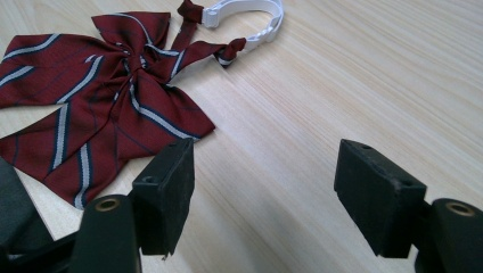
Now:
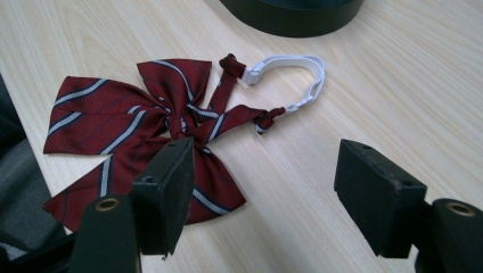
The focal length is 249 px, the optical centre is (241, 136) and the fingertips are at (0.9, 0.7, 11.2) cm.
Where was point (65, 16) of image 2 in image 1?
out of view
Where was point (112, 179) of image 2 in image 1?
[70, 123]
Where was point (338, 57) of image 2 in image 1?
[296, 0]
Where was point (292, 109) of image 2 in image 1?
[253, 40]
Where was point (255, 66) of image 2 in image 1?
[213, 7]
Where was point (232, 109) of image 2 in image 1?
[192, 45]
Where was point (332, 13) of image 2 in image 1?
out of view
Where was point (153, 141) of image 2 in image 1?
[112, 83]
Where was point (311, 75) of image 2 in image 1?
[270, 16]
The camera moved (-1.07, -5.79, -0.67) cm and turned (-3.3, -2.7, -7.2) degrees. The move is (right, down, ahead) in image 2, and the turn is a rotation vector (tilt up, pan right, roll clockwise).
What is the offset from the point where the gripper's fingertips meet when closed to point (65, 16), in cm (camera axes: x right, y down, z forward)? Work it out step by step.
In image 1: out of view, so can't triangulate
Depth ≈ 22.6 cm
Right of the camera ≈ -16.2 cm
Down from the camera ≈ -11.0 cm
Offset = (right, down, depth) - fingertips = (-16.2, -11.0, 22.6) - (0.9, 0.7, 11.2) = (-17.1, -11.7, 11.4) cm
If I closed now, would that point be between the fingertips? no
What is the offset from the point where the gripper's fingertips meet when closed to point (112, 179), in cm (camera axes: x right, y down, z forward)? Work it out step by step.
In image 1: (70, 123)
Lens distortion: small
Without the rotation = (70, 123) rotated by (3.3, 2.7, 7.2) degrees = (89, 89)
Shift in y = 89 - 179 = -90 px
Pixels from centre = 89 - 136 = -47 px
Depth = (focal length · move down - pixels from centre · move ahead) / shift = (249 · (-5.79) - (-47) · (-0.67)) / (-90) = (-1441.71 - 31.49) / (-90) = -1473.2 / (-90) = 16.4 cm
Right of the camera = (x - centre x) · depth / focal length = (112 - 241) · 16.4 / 249 = -8.5 cm
Down from the camera = (y - centre y) · depth / focal length = (179 - 136) · 16.4 / 249 = 2.8 cm
Offset = (right, down, depth) - fingertips = (-8.5, 2.8, 16.4) - (0.9, 0.7, 11.2) = (-9.4, 2.1, 5.2) cm
If I closed now, would that point be between the fingertips? no
